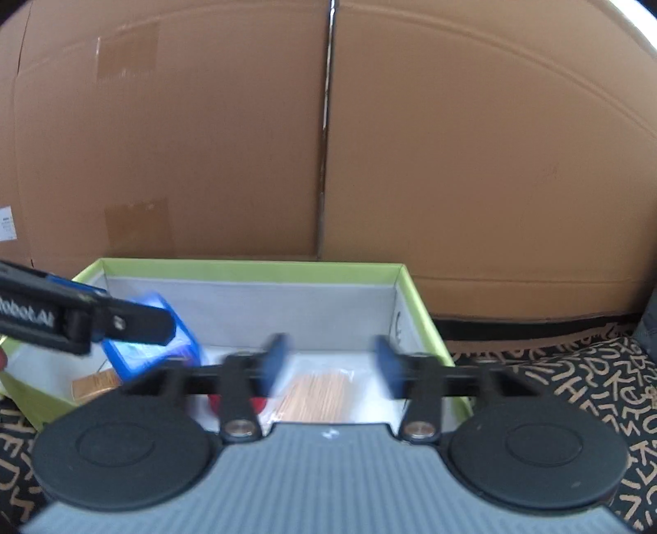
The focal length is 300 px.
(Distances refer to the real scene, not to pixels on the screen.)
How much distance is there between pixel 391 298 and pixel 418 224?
6.1 cm

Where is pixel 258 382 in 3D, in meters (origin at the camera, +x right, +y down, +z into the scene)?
(-0.019, 0.033, 0.080)

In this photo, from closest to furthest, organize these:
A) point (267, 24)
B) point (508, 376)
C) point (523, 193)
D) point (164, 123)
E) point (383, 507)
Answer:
point (383, 507) → point (508, 376) → point (267, 24) → point (164, 123) → point (523, 193)

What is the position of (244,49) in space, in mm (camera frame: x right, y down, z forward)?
(-59, -156, 173)

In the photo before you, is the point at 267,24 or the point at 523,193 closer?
the point at 267,24

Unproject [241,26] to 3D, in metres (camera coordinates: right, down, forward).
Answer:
(-0.062, -0.174, 0.164)

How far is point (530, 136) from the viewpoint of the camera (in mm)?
196

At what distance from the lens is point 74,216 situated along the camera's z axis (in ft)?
0.69

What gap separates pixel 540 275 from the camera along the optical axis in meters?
0.25

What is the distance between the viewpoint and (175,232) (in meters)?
0.23

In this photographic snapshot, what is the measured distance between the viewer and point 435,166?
0.21m

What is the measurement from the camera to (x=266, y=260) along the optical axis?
242 mm

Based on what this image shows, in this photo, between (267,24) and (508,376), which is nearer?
(508,376)

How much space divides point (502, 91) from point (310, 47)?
152 mm

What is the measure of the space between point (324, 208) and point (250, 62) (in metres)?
0.12

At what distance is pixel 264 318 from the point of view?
0.23 meters

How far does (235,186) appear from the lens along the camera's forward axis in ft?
0.71

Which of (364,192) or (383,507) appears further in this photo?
(364,192)

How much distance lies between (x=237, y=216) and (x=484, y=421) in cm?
21.4

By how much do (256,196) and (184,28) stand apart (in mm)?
153

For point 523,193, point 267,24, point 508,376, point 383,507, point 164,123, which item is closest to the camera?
point 383,507

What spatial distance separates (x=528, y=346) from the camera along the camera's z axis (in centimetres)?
25.4

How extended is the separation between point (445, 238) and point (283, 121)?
15.4 cm
